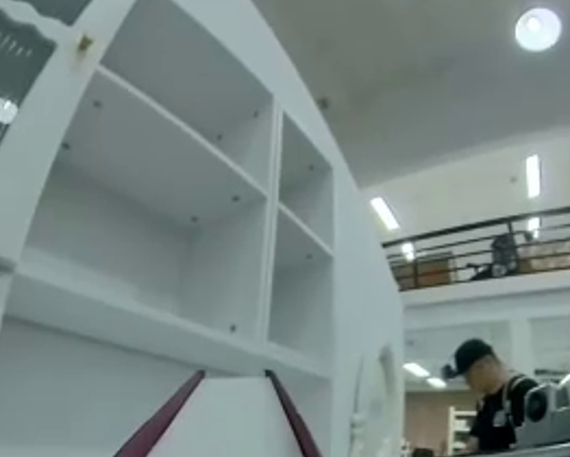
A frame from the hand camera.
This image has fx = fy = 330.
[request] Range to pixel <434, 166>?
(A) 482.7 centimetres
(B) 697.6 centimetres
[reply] A
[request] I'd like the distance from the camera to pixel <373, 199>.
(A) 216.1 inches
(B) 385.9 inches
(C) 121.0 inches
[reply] A
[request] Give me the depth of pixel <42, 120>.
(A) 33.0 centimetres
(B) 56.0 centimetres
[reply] A
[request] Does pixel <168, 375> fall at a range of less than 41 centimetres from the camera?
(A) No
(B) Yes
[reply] A
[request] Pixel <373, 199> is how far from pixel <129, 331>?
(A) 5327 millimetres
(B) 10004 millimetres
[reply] A
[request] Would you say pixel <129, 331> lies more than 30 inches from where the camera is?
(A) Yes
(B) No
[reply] B
